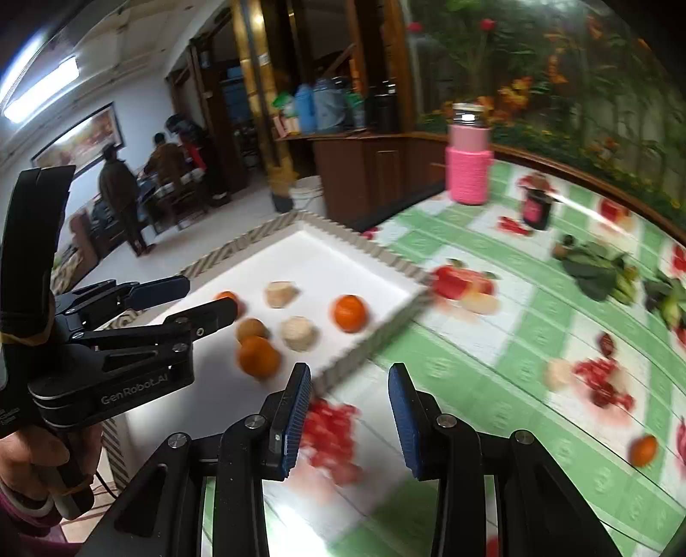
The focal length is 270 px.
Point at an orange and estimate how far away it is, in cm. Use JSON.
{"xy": [348, 312], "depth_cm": 22.6}
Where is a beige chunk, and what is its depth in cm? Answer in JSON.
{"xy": [279, 294], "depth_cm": 26.2}
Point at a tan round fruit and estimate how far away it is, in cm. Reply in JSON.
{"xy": [248, 327], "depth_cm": 22.4}
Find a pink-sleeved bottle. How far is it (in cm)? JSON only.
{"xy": [467, 155], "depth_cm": 35.4}
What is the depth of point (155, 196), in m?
2.361
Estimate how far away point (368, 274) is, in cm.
29.2
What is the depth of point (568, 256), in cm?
27.0
